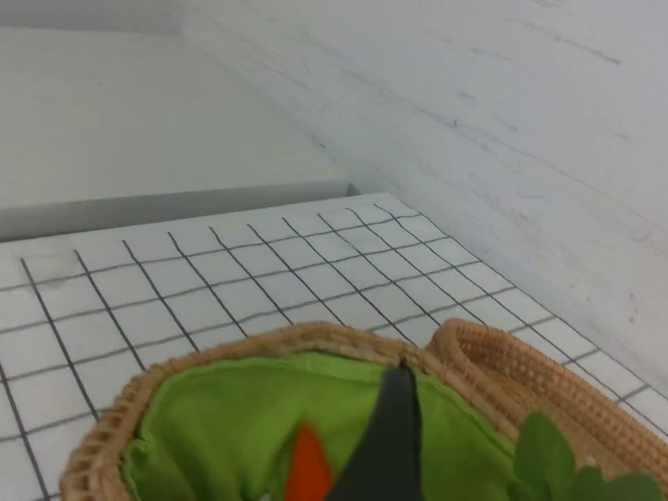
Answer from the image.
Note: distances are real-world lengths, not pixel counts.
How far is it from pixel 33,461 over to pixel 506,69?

462 mm

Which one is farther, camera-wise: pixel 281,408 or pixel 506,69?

pixel 506,69

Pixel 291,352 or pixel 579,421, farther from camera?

pixel 579,421

